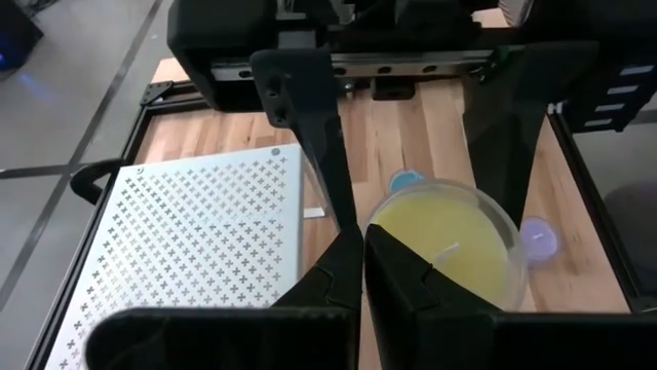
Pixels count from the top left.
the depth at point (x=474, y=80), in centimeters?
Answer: From the lens, point (x=474, y=80) is about 16.1 cm away.
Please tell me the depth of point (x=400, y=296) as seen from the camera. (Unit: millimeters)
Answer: The distance from the camera to point (x=400, y=296) is 65 mm.
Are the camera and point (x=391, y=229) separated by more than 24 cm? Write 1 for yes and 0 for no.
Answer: 0
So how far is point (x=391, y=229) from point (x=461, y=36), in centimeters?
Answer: The vector from point (x=391, y=229) to point (x=461, y=36) has a length of 8.9 cm.
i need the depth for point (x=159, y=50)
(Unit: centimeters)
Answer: Measured from the camera, point (x=159, y=50) is 240.1 cm away.
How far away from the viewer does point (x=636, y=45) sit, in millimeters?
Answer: Point (x=636, y=45) sits 131 mm from the camera.
